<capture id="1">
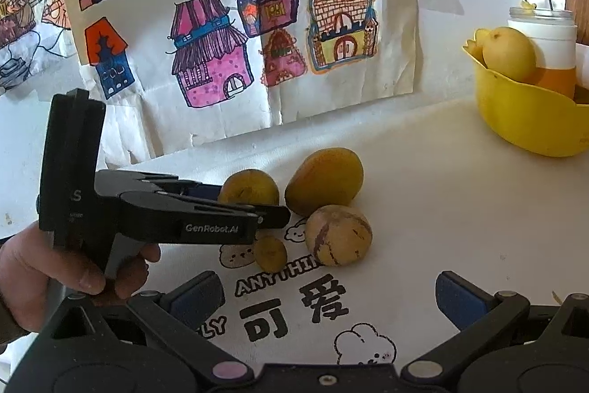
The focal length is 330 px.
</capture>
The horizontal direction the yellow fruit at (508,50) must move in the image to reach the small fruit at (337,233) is left.
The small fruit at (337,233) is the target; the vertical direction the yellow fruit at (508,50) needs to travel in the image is down.
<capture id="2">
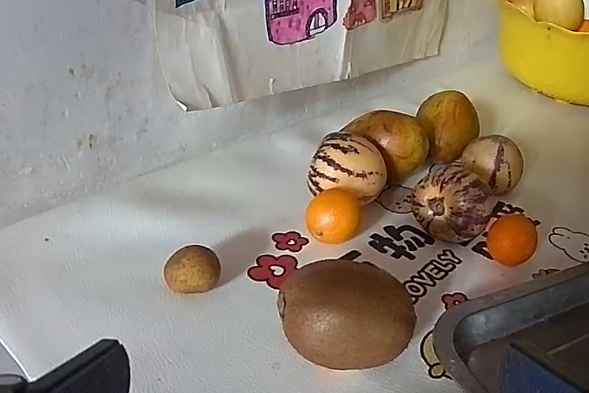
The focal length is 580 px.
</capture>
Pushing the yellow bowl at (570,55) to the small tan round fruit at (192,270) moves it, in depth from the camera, closer
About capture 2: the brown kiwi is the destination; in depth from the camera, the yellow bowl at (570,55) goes closer
